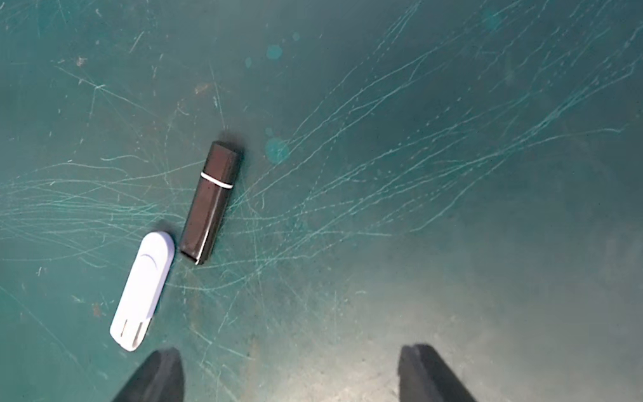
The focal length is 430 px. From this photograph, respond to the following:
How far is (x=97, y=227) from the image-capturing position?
24.6 cm

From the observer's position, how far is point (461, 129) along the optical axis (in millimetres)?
183

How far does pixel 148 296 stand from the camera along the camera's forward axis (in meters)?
0.23

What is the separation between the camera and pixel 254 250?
21.4 cm

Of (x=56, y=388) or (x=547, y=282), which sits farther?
(x=56, y=388)

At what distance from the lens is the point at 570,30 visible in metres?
0.17

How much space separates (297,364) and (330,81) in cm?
12.4

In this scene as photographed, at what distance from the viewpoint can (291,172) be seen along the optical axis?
0.21 meters

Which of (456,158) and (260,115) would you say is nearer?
(456,158)

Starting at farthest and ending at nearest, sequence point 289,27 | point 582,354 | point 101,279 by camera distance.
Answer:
point 101,279
point 289,27
point 582,354

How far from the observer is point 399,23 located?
0.622ft

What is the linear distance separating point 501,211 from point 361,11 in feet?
0.33

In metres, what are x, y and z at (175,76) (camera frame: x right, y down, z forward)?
(-0.083, -0.066, 0.228)

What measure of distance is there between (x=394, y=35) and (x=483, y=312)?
0.11 m

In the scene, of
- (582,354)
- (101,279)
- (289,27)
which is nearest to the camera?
(582,354)

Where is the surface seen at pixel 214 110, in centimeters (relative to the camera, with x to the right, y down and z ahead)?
(-5.8, -4.6, 22.0)

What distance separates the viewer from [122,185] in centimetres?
24.0

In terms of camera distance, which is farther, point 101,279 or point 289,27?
point 101,279

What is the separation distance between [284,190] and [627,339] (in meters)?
0.14

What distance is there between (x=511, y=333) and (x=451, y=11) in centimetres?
12.4

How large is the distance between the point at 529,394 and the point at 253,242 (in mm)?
125

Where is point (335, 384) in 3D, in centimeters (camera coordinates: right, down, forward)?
(0.5, 7.4, 20.2)

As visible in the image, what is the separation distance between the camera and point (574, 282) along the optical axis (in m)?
0.17
